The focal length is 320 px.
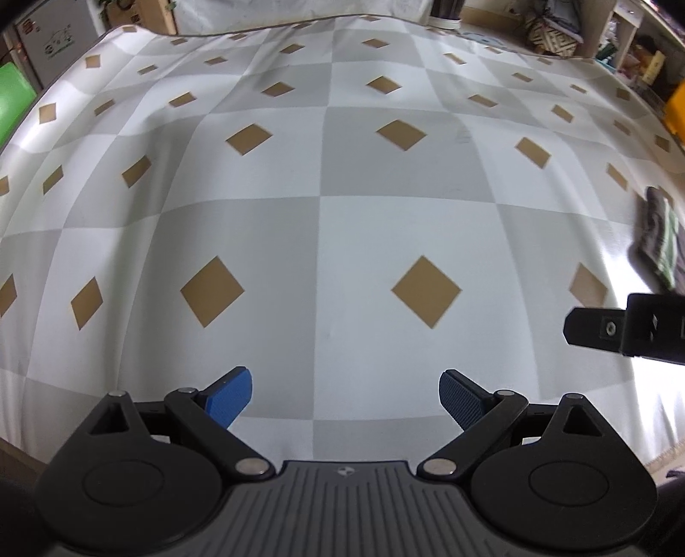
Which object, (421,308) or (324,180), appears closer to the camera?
(421,308)

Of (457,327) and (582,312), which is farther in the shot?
(457,327)

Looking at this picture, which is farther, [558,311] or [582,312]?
[558,311]

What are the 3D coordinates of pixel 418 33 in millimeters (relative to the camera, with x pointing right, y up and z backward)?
(172, 619, -543)

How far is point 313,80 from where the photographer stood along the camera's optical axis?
43.3 centimetres

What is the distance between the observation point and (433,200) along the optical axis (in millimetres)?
278

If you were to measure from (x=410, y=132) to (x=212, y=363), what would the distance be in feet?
1.002

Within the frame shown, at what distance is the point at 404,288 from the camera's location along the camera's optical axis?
242mm

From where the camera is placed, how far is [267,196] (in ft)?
0.913

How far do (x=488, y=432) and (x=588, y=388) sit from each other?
21.9 cm

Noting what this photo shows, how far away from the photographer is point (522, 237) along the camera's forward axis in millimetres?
265

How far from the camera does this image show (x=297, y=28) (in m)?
0.569

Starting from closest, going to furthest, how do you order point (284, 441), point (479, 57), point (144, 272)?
point (284, 441)
point (144, 272)
point (479, 57)

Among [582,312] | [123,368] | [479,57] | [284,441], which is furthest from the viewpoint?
[479,57]

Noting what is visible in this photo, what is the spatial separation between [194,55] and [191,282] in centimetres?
64.9

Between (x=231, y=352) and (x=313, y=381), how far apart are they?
0.063m

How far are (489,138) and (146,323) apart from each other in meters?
0.411

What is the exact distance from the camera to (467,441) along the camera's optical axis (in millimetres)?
69

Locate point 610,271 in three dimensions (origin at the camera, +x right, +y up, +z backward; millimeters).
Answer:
(282, 27, -251)

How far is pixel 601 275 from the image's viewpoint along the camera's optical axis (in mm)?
249

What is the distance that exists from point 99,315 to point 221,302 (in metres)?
0.152

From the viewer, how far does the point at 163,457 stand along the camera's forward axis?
57 mm

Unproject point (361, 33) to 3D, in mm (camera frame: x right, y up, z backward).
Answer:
(37, 570, -513)
